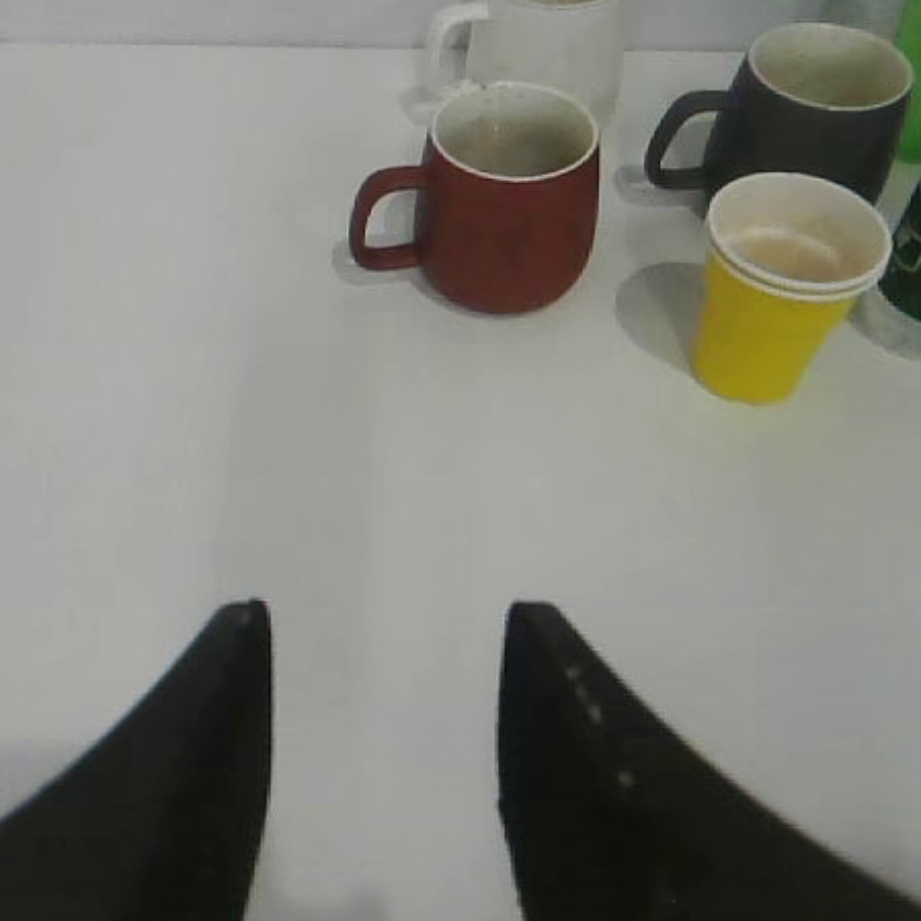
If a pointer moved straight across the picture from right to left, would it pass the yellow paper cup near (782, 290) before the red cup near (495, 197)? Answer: Yes.
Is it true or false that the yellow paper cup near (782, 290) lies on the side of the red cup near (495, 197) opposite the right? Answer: False.
